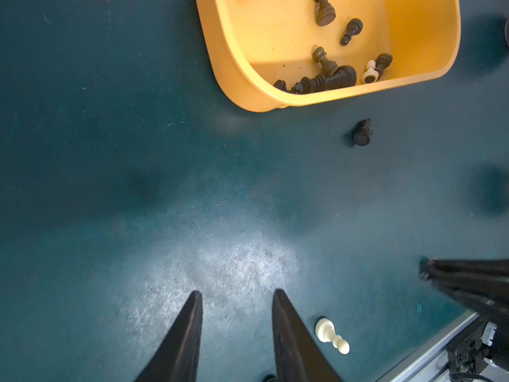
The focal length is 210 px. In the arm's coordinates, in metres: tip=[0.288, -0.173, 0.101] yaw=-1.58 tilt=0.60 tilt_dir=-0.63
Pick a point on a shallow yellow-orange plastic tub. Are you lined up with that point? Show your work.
Shallow yellow-orange plastic tub: at (263, 36)
Going straight down, the gripper lands at: (197, 251)
Error right in the image ≈ 0.059 m
Error up in the image ≈ 0.179 m
Image right, in the arm's axes = (cos(yaw), sin(yaw)) = (cos(-1.58), sin(-1.58)) = (-0.009, -1.000)
Image up, in the arm's axes = (-sin(yaw), cos(yaw)) = (1.000, -0.009)
Move = error right · image right + error up · image up = 0.059 · (-0.009, -1.000) + 0.179 · (1.000, -0.009) = (0.178, -0.061) m
Goal = tip + move = (0.288, -0.173) + (0.178, -0.061) = (0.466, -0.234) m
Distance to move = √(0.178² + (-0.061)²) = 0.188 m
Lined up (within 0.02 m)? 0.188 ≥ 0.02, so no
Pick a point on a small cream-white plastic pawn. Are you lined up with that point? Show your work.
Small cream-white plastic pawn: at (325, 328)
Going straight down, the gripper lands at: (197, 251)
Error right in the image ≈ 0.132 m
Error up in the image ≈ -0.087 m
Image right, in the arm's axes = (cos(yaw), sin(yaw)) = (cos(-1.58), sin(-1.58)) = (-0.009, -1.000)
Image up, in the arm's axes = (-sin(yaw), cos(yaw)) = (1.000, -0.009)
Move = error right · image right + error up · image up = 0.132 · (-0.009, -1.000) + (-0.087) · (1.000, -0.009) = (-0.088, -0.131) m
Goal = tip + move = (0.288, -0.173) + (-0.088, -0.131) = (0.200, -0.304) m
Distance to move = √((-0.088)² + (-0.131)²) = 0.158 m
Lined up (within 0.02 m)? 0.158 ≥ 0.02, so no
